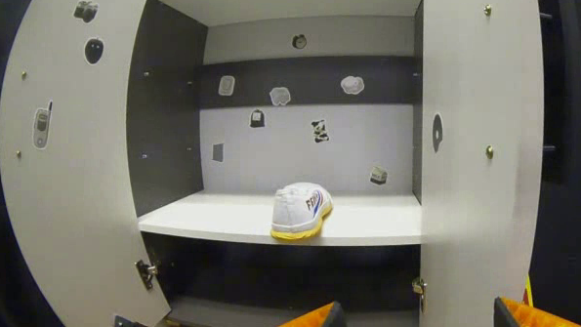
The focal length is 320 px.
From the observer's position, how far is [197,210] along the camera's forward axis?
1.873 feet

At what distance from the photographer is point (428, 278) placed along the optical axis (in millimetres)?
328

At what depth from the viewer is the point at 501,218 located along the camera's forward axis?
13.6 cm

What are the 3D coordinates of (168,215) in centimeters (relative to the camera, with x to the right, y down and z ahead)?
(-23.1, 10.1, 53.5)

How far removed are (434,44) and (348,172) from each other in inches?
16.85

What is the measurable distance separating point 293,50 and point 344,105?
187 mm

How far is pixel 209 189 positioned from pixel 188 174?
0.269ft

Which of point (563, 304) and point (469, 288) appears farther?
point (563, 304)

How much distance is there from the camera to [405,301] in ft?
1.591

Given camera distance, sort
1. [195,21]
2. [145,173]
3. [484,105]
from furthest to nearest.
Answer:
[195,21], [145,173], [484,105]

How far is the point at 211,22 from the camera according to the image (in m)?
0.661

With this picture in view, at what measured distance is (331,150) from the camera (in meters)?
0.675

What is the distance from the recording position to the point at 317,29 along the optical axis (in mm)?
646

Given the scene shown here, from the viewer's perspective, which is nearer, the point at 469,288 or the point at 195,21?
the point at 469,288

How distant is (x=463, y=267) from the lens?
0.199 meters

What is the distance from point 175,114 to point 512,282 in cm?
65.3

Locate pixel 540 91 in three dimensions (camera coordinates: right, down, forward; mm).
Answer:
(114, -41, 108)

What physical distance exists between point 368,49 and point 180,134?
1.506 feet

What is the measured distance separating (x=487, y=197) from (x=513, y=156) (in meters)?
0.045

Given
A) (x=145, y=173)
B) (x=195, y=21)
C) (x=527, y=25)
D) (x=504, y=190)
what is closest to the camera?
(x=527, y=25)

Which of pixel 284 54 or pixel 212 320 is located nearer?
pixel 212 320

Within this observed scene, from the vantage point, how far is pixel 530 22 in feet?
0.339

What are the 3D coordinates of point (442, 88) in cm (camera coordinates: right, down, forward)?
(13.3, -7.9, 24.9)
